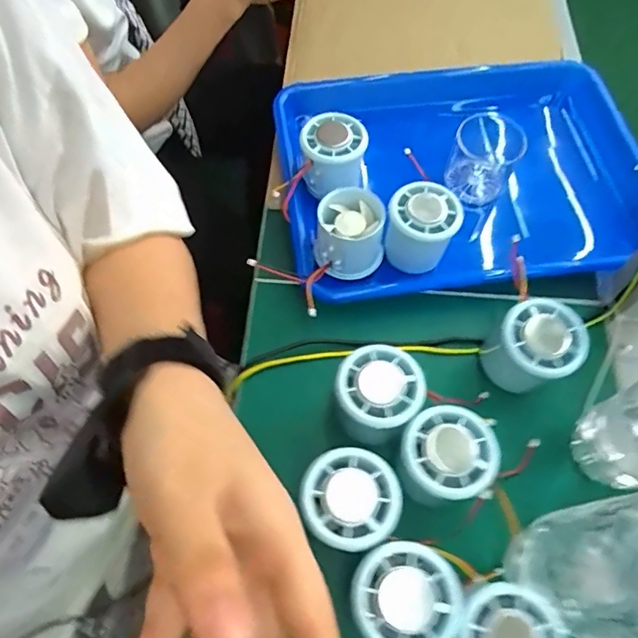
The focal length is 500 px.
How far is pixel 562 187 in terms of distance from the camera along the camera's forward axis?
2.044 feet

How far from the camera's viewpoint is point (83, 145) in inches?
10.65

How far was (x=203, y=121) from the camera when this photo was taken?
742 millimetres

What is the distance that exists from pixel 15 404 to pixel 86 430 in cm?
6.4

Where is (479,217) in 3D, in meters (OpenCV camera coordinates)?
(0.155, -0.098, 0.482)

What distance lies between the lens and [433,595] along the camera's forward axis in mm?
267

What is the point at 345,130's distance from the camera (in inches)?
16.48

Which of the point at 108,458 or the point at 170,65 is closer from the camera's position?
the point at 108,458

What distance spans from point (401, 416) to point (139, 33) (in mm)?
583

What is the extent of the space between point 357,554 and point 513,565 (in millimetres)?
97

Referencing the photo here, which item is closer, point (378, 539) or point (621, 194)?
point (378, 539)

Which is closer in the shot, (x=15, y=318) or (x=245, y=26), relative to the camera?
(x=15, y=318)

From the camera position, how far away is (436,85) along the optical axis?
0.505 metres

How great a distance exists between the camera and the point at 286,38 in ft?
2.043

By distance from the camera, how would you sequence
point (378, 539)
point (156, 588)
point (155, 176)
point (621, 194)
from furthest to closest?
1. point (621, 194)
2. point (155, 176)
3. point (378, 539)
4. point (156, 588)

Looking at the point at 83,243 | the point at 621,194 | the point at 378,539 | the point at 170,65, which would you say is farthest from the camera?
the point at 170,65

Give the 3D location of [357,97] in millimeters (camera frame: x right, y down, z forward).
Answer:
(40, -230, 519)

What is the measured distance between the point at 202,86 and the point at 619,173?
551 mm

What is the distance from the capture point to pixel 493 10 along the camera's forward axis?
0.623 m

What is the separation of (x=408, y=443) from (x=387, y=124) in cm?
35.8

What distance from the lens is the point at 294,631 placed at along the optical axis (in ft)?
0.617

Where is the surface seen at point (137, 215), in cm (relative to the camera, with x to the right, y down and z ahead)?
(-12.3, -7.0, 33.8)

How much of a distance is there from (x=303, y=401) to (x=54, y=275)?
0.188 metres
